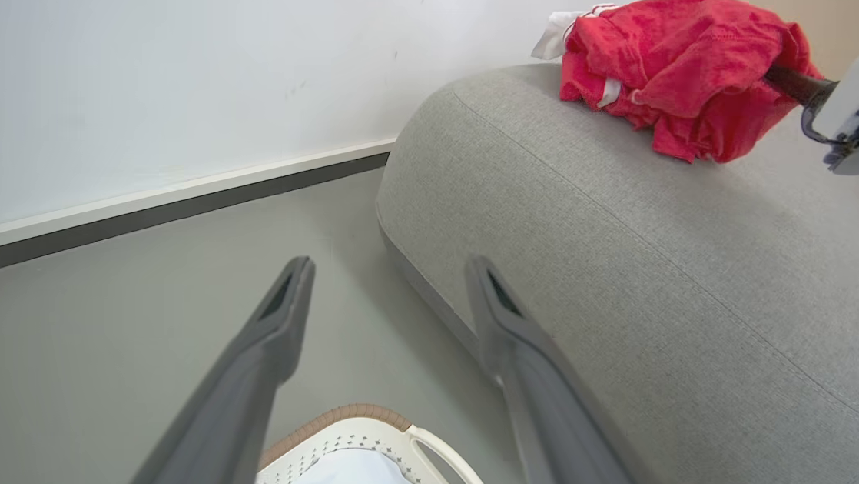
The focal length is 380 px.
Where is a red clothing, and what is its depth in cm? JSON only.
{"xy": [672, 58], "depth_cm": 33.9}
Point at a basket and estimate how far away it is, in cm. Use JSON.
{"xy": [366, 436], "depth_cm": 36.1}
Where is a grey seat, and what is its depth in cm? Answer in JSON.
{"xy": [618, 252], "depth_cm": 33.5}
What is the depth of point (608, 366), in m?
0.349
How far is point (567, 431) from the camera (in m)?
0.060
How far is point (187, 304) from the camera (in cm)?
52.6
